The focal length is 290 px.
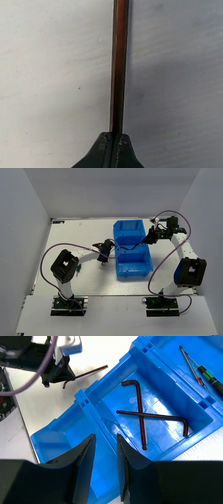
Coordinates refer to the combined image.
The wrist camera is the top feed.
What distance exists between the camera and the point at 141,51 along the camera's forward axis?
0.463ft

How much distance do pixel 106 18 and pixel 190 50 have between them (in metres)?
0.042

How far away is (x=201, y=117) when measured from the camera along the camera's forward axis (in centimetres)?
14.8

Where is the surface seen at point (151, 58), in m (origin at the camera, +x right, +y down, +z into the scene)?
(0.020, -0.012, 0.142)

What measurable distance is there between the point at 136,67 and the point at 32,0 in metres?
0.058

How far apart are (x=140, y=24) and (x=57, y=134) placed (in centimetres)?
7.7

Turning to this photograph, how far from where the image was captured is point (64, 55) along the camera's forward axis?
0.486 ft

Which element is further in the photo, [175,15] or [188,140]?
[188,140]

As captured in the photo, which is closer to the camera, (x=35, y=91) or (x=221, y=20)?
(x=221, y=20)

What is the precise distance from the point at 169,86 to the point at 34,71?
0.231ft

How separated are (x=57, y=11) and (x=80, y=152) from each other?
7.9cm

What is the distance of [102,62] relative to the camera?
14.6 centimetres

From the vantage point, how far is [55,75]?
0.153 meters

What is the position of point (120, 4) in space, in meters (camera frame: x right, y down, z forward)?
(0.004, -0.035, 0.133)

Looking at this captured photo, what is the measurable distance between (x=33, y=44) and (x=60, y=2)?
25mm

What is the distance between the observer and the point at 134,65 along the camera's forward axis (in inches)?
5.68

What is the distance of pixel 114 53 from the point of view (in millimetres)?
143

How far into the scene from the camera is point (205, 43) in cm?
13.5

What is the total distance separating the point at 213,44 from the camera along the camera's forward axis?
134 mm

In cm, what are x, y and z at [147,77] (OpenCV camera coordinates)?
(1.8, -0.3, 14.5)
